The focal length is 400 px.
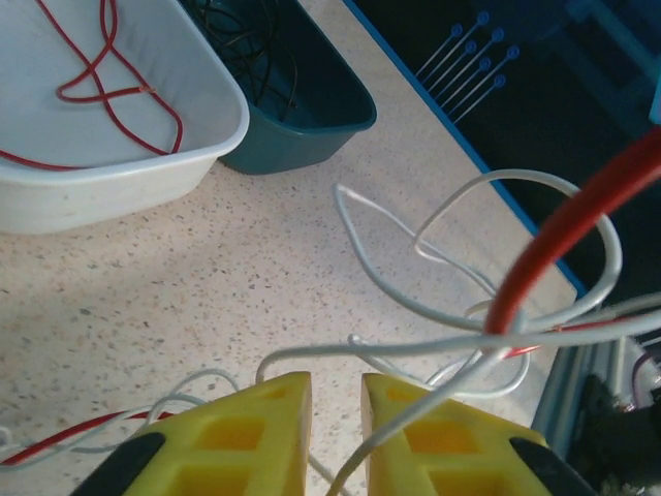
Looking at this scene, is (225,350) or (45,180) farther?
(225,350)

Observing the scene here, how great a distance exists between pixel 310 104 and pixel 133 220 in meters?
0.229

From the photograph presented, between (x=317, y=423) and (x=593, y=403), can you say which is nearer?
(x=317, y=423)

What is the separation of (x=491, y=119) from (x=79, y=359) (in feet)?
2.175

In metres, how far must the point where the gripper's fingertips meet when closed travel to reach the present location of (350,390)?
0.184

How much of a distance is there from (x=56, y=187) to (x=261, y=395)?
5.44 inches

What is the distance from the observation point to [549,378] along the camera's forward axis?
422 millimetres

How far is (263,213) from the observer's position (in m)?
0.307

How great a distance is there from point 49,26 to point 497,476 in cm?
35.6

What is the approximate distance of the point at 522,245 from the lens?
566 millimetres

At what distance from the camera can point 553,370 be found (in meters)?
0.436

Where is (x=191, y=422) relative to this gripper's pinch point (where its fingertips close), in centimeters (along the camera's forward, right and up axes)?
(-2.6, -2.5, 0.5)

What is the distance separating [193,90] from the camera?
0.878ft

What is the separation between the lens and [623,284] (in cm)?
61.4

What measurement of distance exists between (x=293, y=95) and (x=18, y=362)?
32.5cm

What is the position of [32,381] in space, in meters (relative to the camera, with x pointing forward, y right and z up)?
(0.172, -0.129, -0.058)

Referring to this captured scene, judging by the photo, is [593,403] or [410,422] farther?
[593,403]

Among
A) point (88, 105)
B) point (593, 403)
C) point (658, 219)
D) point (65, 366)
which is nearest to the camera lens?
point (65, 366)

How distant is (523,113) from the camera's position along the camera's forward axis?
629 millimetres

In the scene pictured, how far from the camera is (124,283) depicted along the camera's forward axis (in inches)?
8.57

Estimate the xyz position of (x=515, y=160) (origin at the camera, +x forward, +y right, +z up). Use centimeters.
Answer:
(65.4, 30.3, 14.2)

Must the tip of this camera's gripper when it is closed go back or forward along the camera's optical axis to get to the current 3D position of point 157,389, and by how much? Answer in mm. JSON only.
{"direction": "forward", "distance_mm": 106}

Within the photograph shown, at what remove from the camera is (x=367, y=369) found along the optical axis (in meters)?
0.284

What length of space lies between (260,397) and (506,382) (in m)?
0.356

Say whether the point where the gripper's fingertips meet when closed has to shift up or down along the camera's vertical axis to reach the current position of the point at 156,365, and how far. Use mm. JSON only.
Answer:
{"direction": "down", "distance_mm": 26}

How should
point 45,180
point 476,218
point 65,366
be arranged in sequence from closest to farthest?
point 45,180 < point 65,366 < point 476,218

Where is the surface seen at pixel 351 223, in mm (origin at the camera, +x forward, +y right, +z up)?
(348, 18, 20)
